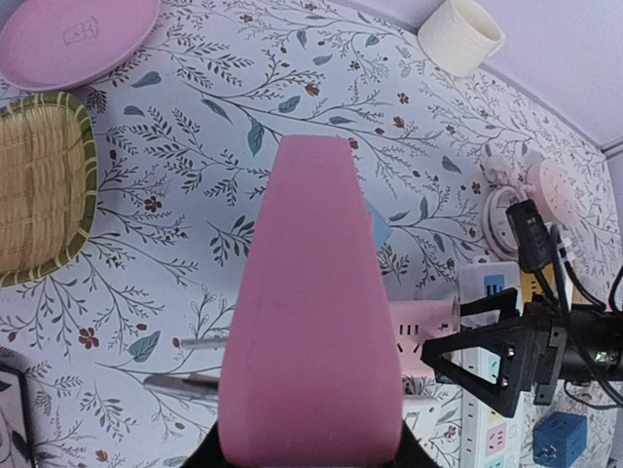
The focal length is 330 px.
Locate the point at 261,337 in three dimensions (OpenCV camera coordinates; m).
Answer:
(-0.008, 0.019, 0.055)

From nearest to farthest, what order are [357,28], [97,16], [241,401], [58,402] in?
[241,401], [58,402], [97,16], [357,28]

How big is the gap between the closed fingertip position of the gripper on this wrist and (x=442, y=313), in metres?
0.174

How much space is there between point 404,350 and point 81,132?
0.319m

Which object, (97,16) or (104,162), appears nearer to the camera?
(104,162)

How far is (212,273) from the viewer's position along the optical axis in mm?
265

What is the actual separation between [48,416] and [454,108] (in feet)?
1.857

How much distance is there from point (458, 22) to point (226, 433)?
1.525ft

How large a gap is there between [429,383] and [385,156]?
241mm

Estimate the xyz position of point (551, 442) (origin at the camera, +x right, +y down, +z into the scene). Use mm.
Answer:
(316, 276, 290)

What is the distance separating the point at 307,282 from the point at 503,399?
187 millimetres

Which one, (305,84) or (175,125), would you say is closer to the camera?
(175,125)

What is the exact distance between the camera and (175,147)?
28.0 centimetres

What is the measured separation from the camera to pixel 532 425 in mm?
325

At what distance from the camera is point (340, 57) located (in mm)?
360

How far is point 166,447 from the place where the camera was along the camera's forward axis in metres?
0.218

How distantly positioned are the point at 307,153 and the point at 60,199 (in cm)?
23.5

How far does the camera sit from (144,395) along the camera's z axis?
224 millimetres

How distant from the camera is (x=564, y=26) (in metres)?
0.349

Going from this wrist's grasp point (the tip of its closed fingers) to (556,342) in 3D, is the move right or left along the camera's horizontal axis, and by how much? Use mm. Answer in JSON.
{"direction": "right", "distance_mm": 163}

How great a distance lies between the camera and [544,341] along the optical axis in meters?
0.171

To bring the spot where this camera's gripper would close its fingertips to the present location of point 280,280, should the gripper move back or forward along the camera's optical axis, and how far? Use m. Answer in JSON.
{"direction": "back", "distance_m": 0.026}

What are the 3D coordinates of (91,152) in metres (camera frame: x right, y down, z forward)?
(-0.175, -0.062, 0.223)

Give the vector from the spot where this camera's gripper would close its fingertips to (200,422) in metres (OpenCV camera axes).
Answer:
(-0.090, 0.106, 0.138)

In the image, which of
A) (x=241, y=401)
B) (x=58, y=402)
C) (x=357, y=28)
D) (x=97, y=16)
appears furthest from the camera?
(x=357, y=28)

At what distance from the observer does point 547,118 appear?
0.485 m

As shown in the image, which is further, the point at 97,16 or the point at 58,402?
the point at 97,16
